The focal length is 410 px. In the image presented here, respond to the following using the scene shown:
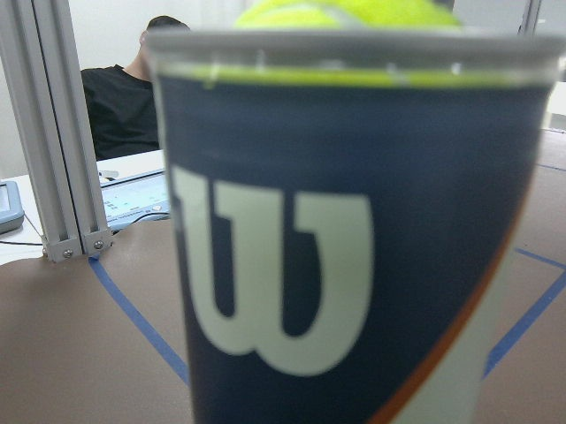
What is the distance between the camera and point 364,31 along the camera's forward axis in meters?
0.136

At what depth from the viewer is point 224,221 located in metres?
0.135

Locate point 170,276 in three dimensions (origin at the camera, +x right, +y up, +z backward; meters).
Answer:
(-0.118, -0.067, -0.431)

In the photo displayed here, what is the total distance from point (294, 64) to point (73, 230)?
1.314ft

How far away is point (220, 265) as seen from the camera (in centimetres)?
14.1

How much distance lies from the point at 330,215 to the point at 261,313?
40 millimetres

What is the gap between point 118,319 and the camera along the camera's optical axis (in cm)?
36.9

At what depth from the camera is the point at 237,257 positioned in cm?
13.4

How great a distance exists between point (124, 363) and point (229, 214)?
246mm

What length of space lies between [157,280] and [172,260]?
0.040 metres

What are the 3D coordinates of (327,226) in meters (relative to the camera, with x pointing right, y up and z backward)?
(0.013, -0.004, -0.123)

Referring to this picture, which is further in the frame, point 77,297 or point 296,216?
point 77,297

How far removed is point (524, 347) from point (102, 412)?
332mm

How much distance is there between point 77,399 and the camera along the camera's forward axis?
28.9cm

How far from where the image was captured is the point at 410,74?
13.3 cm

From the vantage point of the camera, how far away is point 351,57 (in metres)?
0.131

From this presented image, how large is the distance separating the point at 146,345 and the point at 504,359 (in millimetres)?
292

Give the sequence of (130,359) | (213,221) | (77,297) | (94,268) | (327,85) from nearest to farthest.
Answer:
(327,85)
(213,221)
(130,359)
(77,297)
(94,268)

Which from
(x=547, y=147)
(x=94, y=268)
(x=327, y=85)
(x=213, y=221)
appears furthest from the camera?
(x=547, y=147)

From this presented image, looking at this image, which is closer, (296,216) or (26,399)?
(296,216)

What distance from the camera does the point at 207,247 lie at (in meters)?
0.145

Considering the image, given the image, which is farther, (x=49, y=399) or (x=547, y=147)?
(x=547, y=147)

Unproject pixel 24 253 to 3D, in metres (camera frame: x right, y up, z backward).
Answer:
(-0.423, -0.066, -0.670)
